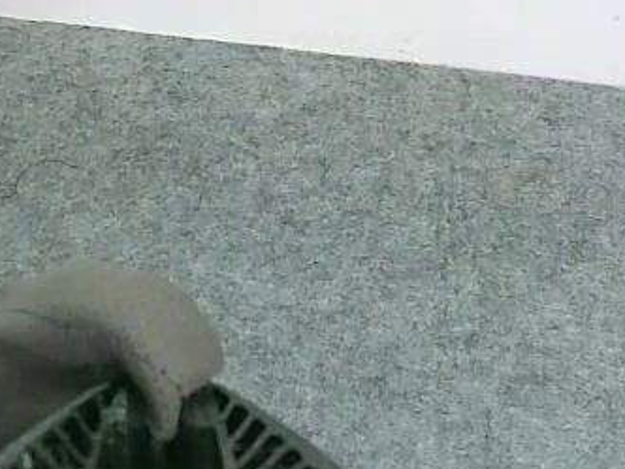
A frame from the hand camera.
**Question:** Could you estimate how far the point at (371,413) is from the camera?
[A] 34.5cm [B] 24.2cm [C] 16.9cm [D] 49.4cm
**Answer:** [A] 34.5cm

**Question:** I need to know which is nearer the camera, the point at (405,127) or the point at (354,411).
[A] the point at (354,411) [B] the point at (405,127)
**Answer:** [A] the point at (354,411)

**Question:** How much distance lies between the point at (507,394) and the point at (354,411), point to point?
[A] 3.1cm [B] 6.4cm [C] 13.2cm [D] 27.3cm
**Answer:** [B] 6.4cm

